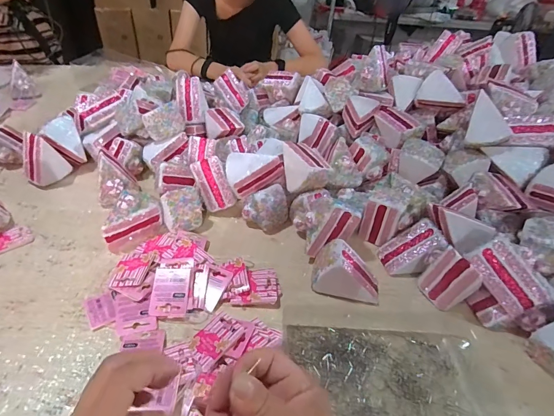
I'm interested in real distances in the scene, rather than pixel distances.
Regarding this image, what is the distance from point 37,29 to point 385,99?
1.24 m

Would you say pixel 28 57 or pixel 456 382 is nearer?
pixel 456 382

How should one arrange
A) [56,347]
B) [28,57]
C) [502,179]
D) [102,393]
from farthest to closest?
[28,57] > [502,179] > [56,347] > [102,393]

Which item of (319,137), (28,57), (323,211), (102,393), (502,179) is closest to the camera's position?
(102,393)

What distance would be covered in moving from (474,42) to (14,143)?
1104 mm

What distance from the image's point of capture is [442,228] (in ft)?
1.63

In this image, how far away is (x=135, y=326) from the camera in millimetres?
400

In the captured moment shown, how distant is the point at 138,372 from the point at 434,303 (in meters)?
0.40

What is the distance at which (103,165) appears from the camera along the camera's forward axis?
541mm

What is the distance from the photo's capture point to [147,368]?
0.708 feet

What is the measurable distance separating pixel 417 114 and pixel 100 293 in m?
0.69

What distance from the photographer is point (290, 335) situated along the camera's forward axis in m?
0.41

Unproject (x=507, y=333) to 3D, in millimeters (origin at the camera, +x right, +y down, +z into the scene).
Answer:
(299, 164, 453)

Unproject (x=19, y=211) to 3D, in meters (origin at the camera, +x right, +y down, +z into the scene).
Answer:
(-0.434, 0.006, 0.544)

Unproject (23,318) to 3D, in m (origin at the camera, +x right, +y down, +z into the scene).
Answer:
(-0.313, 0.136, 0.399)

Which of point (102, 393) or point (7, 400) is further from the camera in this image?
point (7, 400)

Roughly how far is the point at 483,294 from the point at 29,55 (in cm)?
148.9

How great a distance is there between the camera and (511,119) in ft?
2.09

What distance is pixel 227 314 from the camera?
41.2cm

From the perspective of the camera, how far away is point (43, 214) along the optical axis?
552 mm

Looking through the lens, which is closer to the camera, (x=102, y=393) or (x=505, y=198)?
(x=102, y=393)

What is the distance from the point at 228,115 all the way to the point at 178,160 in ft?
0.55

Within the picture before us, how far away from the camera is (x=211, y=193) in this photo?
569 millimetres
